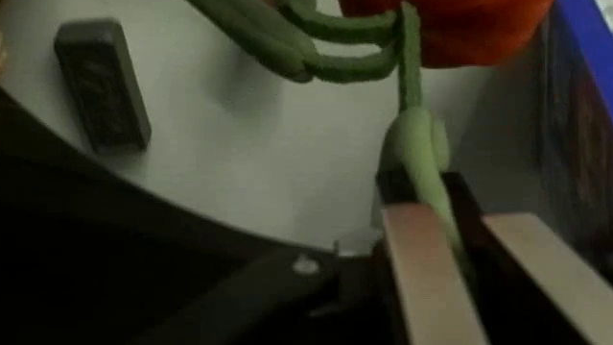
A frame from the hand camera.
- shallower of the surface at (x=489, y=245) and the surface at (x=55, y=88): The surface at (x=489, y=245)
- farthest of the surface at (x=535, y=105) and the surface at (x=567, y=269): The surface at (x=535, y=105)
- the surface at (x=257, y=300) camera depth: 11cm
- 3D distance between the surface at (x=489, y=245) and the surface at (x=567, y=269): 2cm
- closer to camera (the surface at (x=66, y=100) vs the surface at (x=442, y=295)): The surface at (x=442, y=295)
